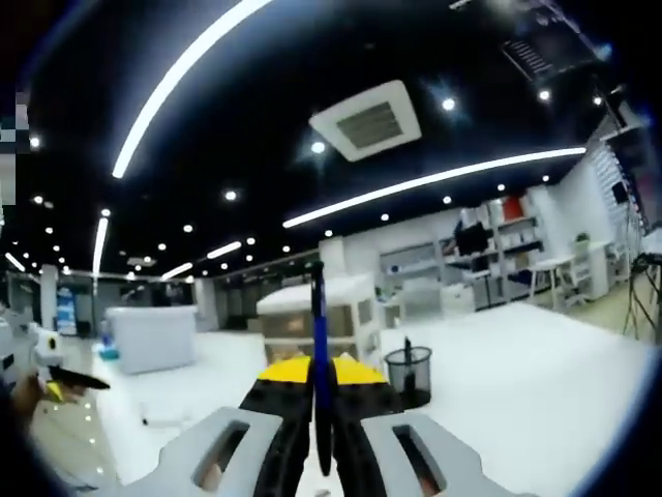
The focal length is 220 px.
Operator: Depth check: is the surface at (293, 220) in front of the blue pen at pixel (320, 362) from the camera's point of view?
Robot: No.
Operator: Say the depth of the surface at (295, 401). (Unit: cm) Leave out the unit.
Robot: 6.6
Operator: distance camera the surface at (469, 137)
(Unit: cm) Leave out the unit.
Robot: 223.3
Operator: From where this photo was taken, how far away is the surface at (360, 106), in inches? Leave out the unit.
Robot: 62.1
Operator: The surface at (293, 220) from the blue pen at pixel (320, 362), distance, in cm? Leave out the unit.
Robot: 428.5
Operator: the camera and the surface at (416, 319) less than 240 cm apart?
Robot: Yes.
